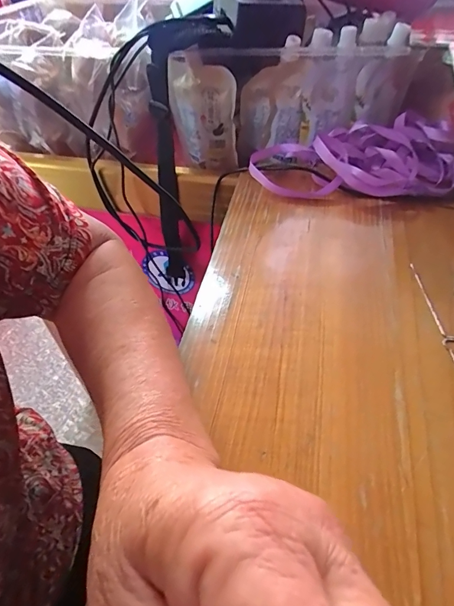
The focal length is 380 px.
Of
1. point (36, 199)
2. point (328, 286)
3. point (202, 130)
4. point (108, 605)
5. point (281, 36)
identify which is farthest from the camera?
point (202, 130)

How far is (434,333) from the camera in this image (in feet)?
0.83

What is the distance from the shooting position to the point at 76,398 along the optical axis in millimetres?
1086

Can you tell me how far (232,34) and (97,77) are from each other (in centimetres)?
17.0

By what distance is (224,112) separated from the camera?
0.46 metres

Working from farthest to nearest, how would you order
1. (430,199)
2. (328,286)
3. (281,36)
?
1. (281,36)
2. (430,199)
3. (328,286)

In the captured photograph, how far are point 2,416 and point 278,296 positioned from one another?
210 millimetres

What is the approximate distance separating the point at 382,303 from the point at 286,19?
0.33 metres

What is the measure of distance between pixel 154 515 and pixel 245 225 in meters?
0.29

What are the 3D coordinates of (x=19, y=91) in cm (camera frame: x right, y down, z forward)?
(-27.6, -28.1, 52.9)

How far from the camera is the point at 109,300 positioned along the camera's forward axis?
0.775 feet

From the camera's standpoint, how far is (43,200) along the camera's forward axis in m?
0.24

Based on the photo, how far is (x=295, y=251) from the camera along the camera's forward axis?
0.33 m

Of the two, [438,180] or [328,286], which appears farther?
[438,180]

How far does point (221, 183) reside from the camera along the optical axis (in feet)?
1.56

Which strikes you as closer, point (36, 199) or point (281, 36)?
point (36, 199)

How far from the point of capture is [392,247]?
31.7 cm

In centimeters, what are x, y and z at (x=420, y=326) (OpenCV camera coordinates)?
(13.0, 1.6, 25.5)

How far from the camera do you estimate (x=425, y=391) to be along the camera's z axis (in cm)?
22.4

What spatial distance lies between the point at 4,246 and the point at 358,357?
218 millimetres

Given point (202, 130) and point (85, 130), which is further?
point (202, 130)

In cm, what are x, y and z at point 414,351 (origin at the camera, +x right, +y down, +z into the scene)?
(11.9, 3.1, 24.2)

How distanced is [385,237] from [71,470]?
1.234ft
